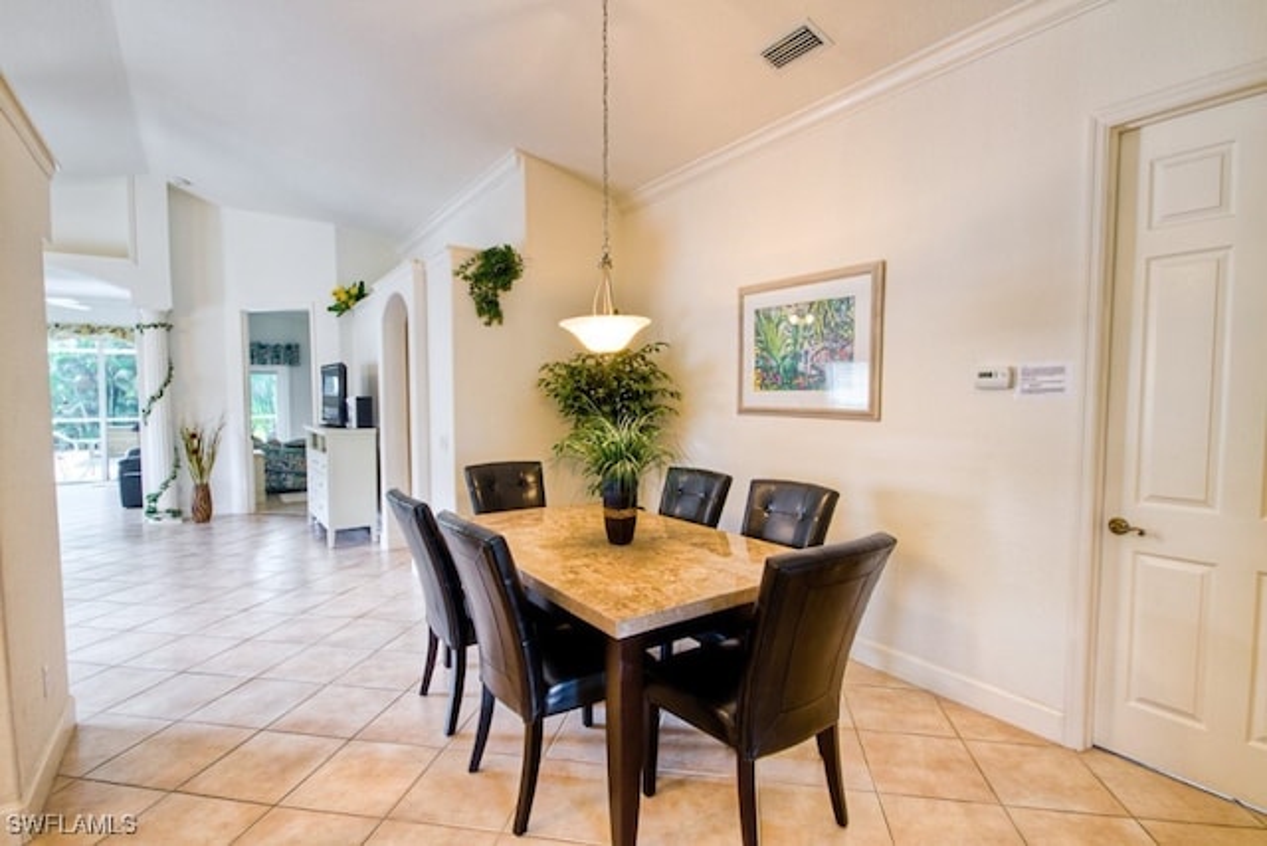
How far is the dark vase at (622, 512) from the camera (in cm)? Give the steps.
Edge pixels: (618, 478), (622, 546)
Real size ≈ 27.9 cm
Size in pixels = √((622 - 618)² + (546 - 478)²) = 68 px
Focal length ≈ 590 px
Distance from the camera = focal length × real size / size in pixels = 590 × 27.9 / 68 = 242.1 cm
